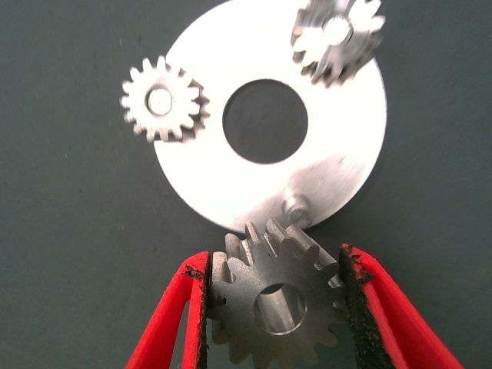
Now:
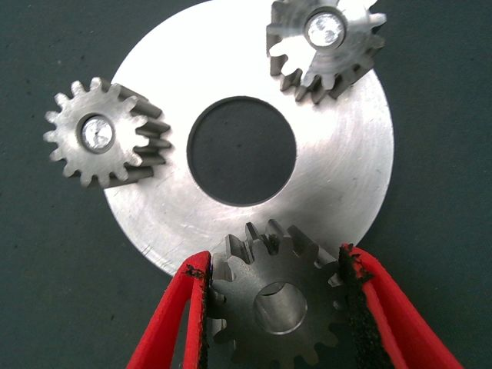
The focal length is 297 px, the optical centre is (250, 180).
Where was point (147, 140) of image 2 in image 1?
[198, 109]
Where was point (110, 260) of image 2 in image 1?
[155, 204]
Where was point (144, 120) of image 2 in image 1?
[197, 93]
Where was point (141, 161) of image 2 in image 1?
[192, 125]
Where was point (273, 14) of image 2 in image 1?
[298, 18]
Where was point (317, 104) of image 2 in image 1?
[328, 85]
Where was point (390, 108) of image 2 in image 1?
[385, 93]
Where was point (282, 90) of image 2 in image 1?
[301, 72]
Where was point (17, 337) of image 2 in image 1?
[81, 260]
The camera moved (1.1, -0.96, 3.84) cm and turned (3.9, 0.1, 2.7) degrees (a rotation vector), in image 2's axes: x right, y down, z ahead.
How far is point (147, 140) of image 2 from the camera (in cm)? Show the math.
In image 1: (198, 109)
Lens distortion: small
Without the rotation = (198, 109) rotated by (-3.9, -0.1, -2.7) degrees = (195, 133)
Parallax in x = 195 - 147 = 48 px
Pixels from centre = 195 - 250 = -55 px
Depth = (focal length * move right - pixels from centre * move ahead) / parallax = (297 * 1.1 - (-55) * 3.84) / 48 = (326.7 - (-211.2)) / 48 = 537.9 / 48 = 11.2 cm
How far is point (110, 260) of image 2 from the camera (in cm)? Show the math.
In image 1: (155, 204)
Lens distortion: small
Without the rotation = (155, 204) rotated by (-3.9, -0.1, -2.7) degrees = (155, 229)
Parallax in x = 155 - 110 = 45 px
Pixels from centre = 155 - 250 = -95 px
Depth = (focal length * move right - pixels from centre * move ahead) / parallax = (297 * 1.1 - (-95) * 3.84) / 45 = (326.7 - (-364.8)) / 45 = 691.5 / 45 = 15.4 cm
